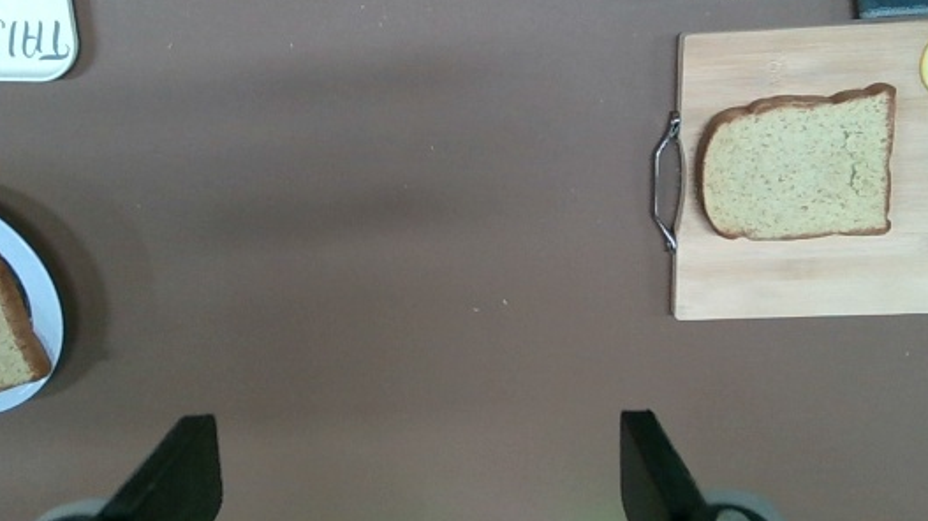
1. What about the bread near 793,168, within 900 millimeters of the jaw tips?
yes
